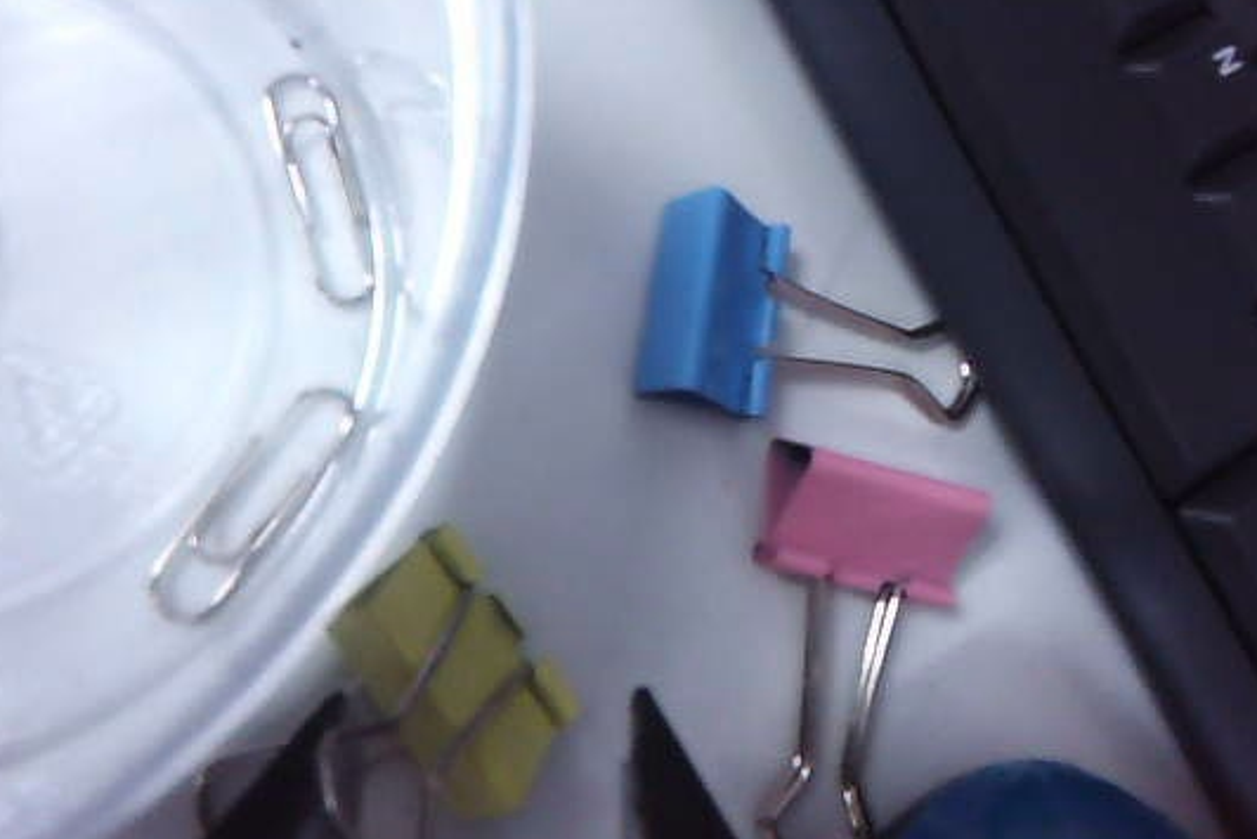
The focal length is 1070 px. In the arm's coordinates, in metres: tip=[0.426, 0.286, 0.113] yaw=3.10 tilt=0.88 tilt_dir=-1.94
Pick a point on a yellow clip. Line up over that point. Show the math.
Yellow clip: pixel (452, 672)
Going straight down, the gripper lands at: (455, 687)
Offset right in the picture ≈ -0.001 m
Offset up in the picture ≈ 0.001 m
Picture right, in the arm's axes = (cos(yaw), sin(yaw)) = (cos(3.10), sin(3.10)) = (-0.999, 0.042)
Picture up, in the arm's axes = (-sin(yaw), cos(yaw)) = (-0.042, -0.999)
Move = offset right * picture right + offset up * picture up = -0.001 * (-0.999, 0.042) + 0.001 * (-0.042, -0.999) = (0.001, -0.001) m
Target = tip + move = (0.426, 0.286) + (0.001, -0.001) = (0.427, 0.285) m
Length of the move = sqrt(0.001^2 + (-0.001)^2) = 0.001 m
Lined up to begin with (within 0.02 m)? 0.001 < 0.02, so yes
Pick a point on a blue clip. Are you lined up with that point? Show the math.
Blue clip: pixel (712, 329)
Going straight down, the gripper lands at: (455, 687)
Offset right in the picture ≈ 0.027 m
Offset up in the picture ≈ 0.040 m
Picture right, in the arm's axes = (cos(yaw), sin(yaw)) = (cos(3.10), sin(3.10)) = (-0.999, 0.042)
Picture up, in the arm's axes = (-sin(yaw), cos(yaw)) = (-0.042, -0.999)
Move = offset right * picture right + offset up * picture up = 0.027 * (-0.999, 0.042) + 0.040 * (-0.042, -0.999) = (-0.029, -0.039) m
Target = tip + move = (0.426, 0.286) + (-0.029, -0.039) = (0.397, 0.247) m
Length of the move = sqrt((-0.029)^2 + (-0.039)^2) = 0.049 m
Lined up (within 0.02 m)? 0.049 >= 0.02, so no
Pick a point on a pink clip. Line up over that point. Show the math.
Pink clip: pixel (873, 530)
Going straight down, the gripper lands at: (455, 687)
Offset right in the picture ≈ 0.051 m
Offset up in the picture ≈ 0.017 m
Picture right, in the arm's axes = (cos(yaw), sin(yaw)) = (cos(3.10), sin(3.10)) = (-0.999, 0.042)
Picture up, in the arm's axes = (-sin(yaw), cos(yaw)) = (-0.042, -0.999)
Move = offset right * picture right + offset up * picture up = 0.051 * (-0.999, 0.042) + 0.017 * (-0.042, -0.999) = (-0.052, -0.015) m
Target = tip + move = (0.426, 0.286) + (-0.052, -0.015) = (0.374, 0.271) m
Length of the move = sqrt((-0.052)^2 + (-0.015)^2) = 0.054 m
Lined up to begin with (within 0.02 m)? 0.054 >= 0.02, so no
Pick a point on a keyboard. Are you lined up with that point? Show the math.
Keyboard: pixel (1109, 79)
Going straight down, the gripper lands at: (455, 687)
Offset right in the picture ≈ 0.076 m
Offset up in the picture ≈ 0.074 m
Picture right, in the arm's axes = (cos(yaw), sin(yaw)) = (cos(3.10), sin(3.10)) = (-0.999, 0.042)
Picture up, in the arm's axes = (-sin(yaw), cos(yaw)) = (-0.042, -0.999)
Move = offset right * picture right + offset up * picture up = 0.076 * (-0.999, 0.042) + 0.074 * (-0.042, -0.999) = (-0.079, -0.071) m
Target = tip + move = (0.426, 0.286) + (-0.079, -0.071) = (0.347, 0.215) m
Length of the move = sqrt((-0.079)^2 + (-0.071)^2) = 0.106 m
Lined up (within 0.02 m)? 0.106 >= 0.02, so no
